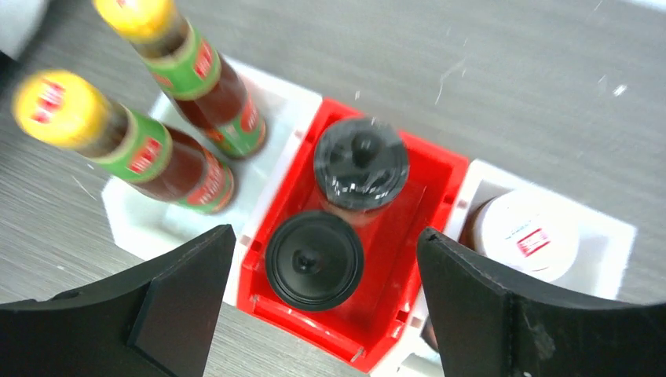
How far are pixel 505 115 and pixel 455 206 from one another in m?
0.152

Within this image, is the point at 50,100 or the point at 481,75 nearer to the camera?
the point at 50,100

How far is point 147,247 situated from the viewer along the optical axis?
0.287 m

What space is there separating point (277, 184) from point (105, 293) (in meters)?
0.180

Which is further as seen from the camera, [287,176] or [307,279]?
[287,176]

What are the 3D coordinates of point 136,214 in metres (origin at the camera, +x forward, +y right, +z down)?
(0.289, -0.165, 0.019)

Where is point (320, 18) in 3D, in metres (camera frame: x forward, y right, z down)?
(0.365, -0.010, -0.188)

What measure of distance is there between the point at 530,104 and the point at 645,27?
0.148 m

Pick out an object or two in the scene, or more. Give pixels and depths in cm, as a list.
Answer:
- pale-lidded jar (525, 234): 21.7 cm
- red bin (444, 184): 25.6 cm
- white bin (149, 228): 30.6 cm

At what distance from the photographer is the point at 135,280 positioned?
0.085 meters

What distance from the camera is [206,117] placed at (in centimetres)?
23.7

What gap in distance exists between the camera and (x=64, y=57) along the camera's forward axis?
1.209 feet

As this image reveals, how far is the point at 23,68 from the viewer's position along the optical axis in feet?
1.206

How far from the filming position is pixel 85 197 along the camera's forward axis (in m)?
0.338

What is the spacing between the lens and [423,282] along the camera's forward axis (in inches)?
5.48

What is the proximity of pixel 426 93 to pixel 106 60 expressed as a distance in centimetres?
34.4

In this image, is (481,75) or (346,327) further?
(481,75)

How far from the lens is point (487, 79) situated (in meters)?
0.343
